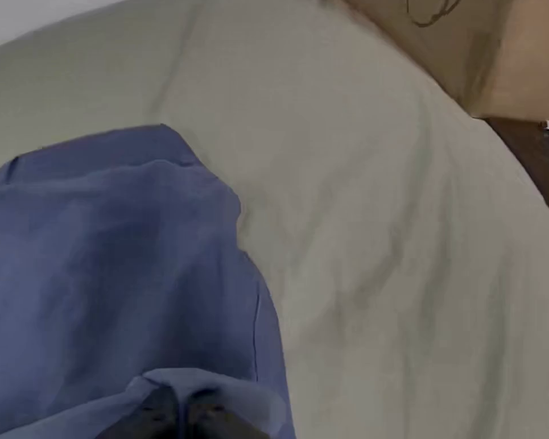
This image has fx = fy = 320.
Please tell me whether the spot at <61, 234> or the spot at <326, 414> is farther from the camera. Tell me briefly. Looks like the spot at <61, 234>.
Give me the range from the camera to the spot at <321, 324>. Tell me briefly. About 20 centimeters from the camera.
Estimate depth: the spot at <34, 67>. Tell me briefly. Roughly 42 centimeters.
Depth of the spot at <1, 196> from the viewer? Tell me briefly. Maybe 23 centimeters.
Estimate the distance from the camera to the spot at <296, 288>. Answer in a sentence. The depth is 21 centimeters.
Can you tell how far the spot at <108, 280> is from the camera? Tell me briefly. About 21 centimeters.
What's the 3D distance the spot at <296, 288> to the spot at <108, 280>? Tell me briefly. Somewhere around 13 centimeters.
